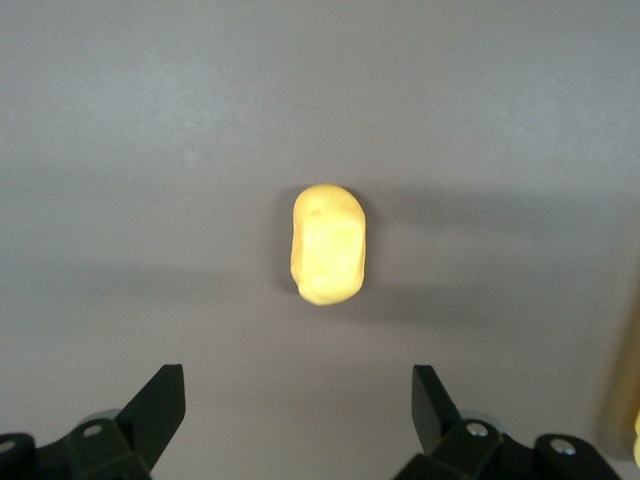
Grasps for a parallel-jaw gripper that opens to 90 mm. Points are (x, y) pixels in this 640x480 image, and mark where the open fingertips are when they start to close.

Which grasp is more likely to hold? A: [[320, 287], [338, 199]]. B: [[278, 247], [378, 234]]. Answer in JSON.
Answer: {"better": "B", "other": "too_narrow"}

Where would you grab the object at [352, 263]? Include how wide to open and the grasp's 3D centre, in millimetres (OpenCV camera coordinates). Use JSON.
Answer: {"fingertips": [[280, 242], [376, 240]], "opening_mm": 74, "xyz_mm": [4, -2, 298]}

